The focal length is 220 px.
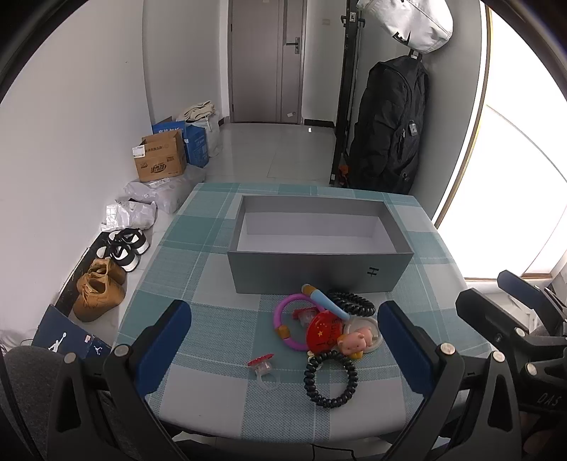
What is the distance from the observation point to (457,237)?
46.7 cm

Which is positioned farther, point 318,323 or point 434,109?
point 434,109

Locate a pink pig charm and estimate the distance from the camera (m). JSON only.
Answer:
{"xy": [356, 342], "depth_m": 0.162}

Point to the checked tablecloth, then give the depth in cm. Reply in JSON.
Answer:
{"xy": [198, 333], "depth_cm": 18.6}

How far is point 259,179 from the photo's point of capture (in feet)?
4.14

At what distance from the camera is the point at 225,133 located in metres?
1.98

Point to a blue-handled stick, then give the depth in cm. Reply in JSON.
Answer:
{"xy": [324, 298], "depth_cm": 17.0}

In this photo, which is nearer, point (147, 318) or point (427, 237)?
point (147, 318)

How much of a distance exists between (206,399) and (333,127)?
8.697 ft

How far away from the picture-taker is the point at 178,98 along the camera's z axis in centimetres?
125.2

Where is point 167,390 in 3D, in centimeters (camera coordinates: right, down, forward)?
(-10.2, 13.0, 13.9)

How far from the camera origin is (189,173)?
1078 mm

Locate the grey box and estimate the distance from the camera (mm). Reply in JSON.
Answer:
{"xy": [319, 273], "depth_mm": 200}

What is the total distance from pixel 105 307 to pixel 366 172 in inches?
38.79

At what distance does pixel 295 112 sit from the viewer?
85.25 inches

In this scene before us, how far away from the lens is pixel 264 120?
2.26m

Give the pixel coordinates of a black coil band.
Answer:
[354,305]

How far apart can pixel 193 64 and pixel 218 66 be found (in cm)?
60.4

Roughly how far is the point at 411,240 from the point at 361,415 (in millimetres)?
255

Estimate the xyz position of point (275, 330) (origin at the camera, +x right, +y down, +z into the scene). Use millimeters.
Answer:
(-7, 80, 187)

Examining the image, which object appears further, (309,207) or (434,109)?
(434,109)

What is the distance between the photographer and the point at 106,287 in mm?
561

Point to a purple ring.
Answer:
(283, 321)
